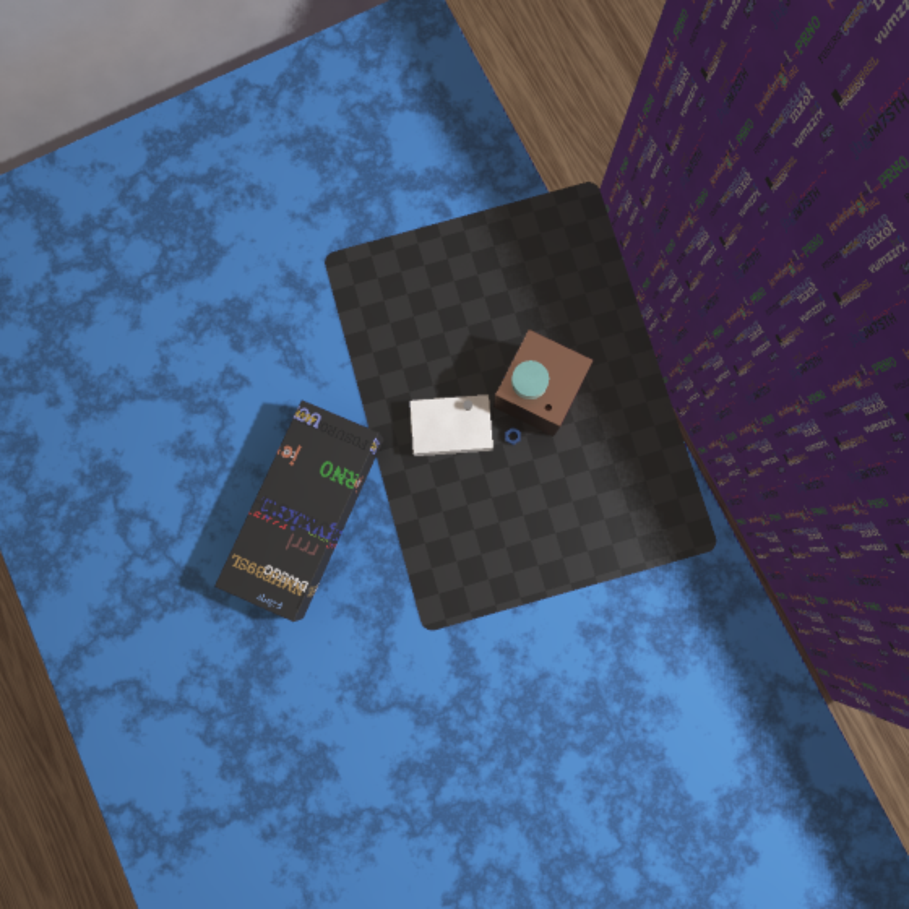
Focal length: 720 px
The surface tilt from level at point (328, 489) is 0 degrees.
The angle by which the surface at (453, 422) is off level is 0 degrees.
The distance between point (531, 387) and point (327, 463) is 182 millimetres.
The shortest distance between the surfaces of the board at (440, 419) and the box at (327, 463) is 26 millimetres.
